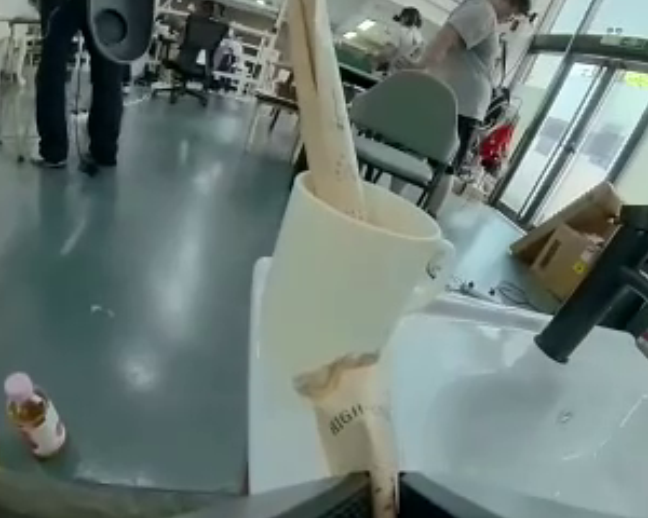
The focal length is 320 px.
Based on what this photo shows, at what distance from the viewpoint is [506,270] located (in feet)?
6.896

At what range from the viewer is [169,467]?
533 millimetres

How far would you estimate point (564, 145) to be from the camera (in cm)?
332.8

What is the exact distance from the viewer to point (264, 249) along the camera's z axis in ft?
4.339

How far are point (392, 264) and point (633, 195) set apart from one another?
379.3 cm

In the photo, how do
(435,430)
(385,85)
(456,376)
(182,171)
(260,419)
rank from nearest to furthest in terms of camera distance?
1. (260,419)
2. (435,430)
3. (456,376)
4. (385,85)
5. (182,171)

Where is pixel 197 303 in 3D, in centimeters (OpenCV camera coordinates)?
(-37.7, 12.4, 95.5)

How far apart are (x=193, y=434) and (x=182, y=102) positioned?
4200mm

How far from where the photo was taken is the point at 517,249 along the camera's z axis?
8.374 feet

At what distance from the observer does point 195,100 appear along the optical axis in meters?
4.164

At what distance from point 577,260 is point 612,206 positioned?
61.8 cm

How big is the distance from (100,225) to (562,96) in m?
5.023

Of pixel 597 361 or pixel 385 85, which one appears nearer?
pixel 597 361

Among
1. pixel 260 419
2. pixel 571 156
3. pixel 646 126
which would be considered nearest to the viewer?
pixel 260 419

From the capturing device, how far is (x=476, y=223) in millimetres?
3021

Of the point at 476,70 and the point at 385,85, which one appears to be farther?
the point at 476,70

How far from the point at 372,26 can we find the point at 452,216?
17.521 feet

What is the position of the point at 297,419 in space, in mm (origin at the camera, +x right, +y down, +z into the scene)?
(-16, 82, 156)

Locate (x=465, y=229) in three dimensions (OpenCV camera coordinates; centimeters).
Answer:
(121.5, -28.1, 267.4)

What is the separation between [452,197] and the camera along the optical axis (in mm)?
3777

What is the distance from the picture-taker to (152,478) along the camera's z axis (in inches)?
19.86

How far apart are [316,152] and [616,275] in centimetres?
28.4

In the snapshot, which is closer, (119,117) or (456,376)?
(456,376)
